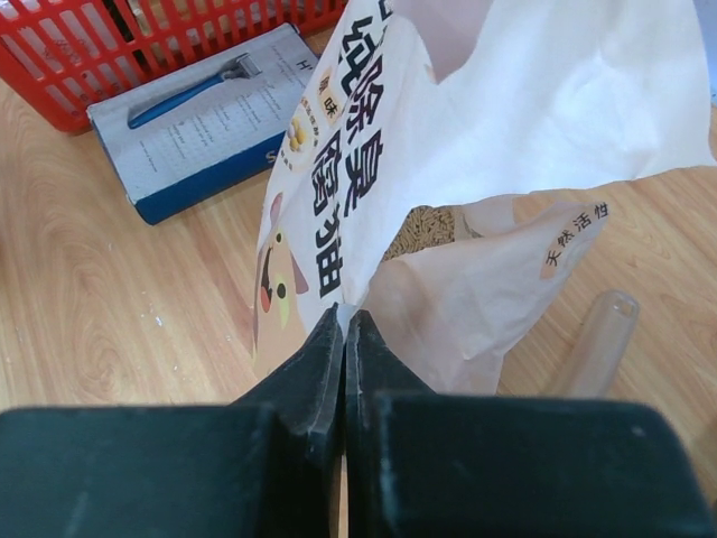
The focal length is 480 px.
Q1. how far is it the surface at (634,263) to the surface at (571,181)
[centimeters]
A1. 29.9 cm.

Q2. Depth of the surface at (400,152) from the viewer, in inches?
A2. 4.9 in.

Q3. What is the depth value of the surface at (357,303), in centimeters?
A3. 13.2 cm.

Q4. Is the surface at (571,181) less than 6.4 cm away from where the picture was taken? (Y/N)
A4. N.

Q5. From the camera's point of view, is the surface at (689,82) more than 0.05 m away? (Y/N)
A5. Y.

